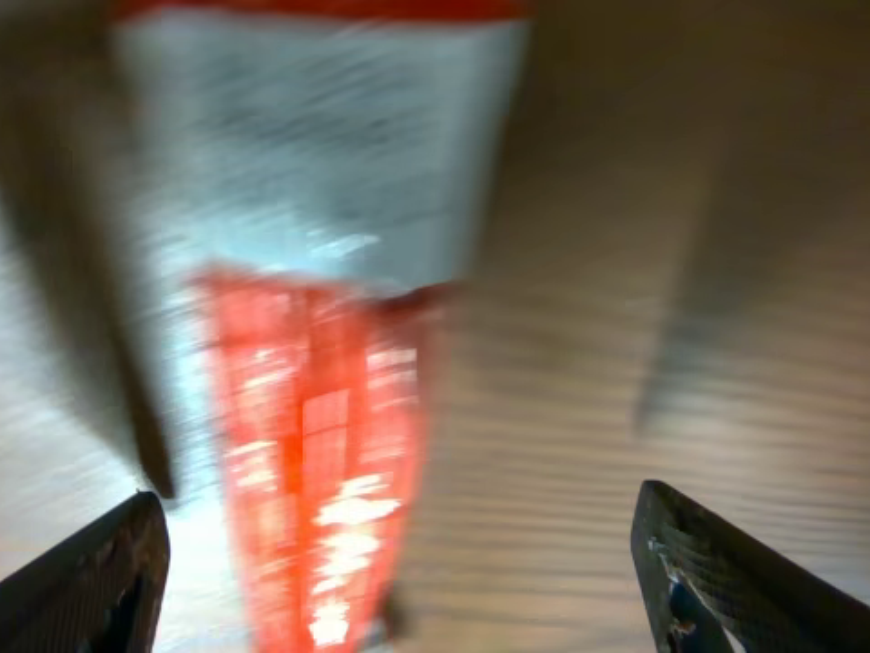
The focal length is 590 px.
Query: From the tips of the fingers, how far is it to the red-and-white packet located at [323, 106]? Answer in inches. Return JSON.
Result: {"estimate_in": 2.6}
